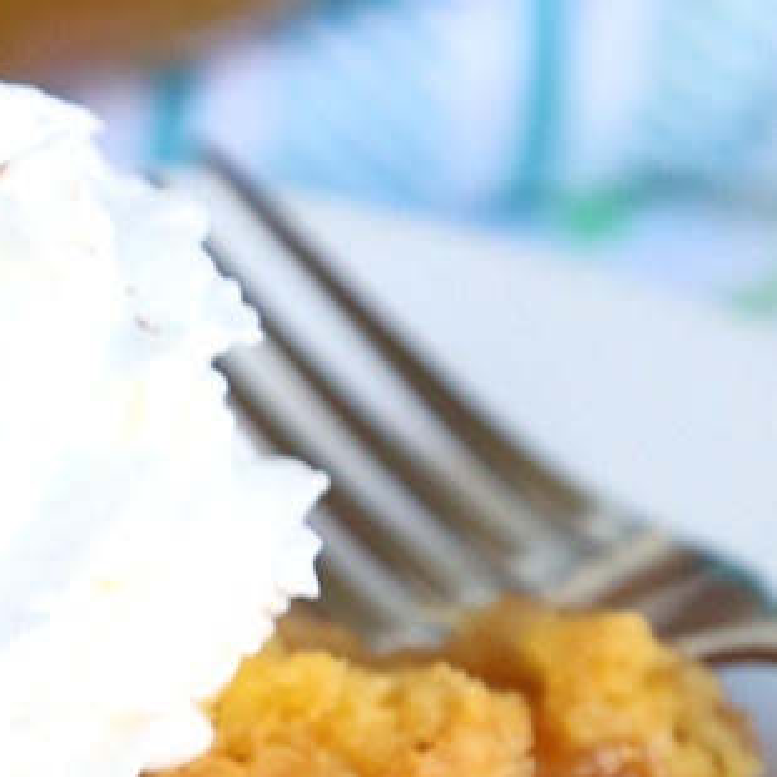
**What is the depth value of the surface at (81,502)?**
225 millimetres

**Let me know the depth of the fork tine at (417,374).**
278 millimetres

**how far away is the surface at (181,748) from the camera in this shot**
233 millimetres

**How far is the surface at (144,552) from me, looking through this camera?**
226 millimetres

**I'd like the distance from the camera to the surface at (677,129).**
357 millimetres

**Please give distance of the fork tine at (417,374) from the surface at (181,748).**
54 millimetres

**I'm wondering how far the surface at (81,502) is from the surface at (144,552).**
5 millimetres

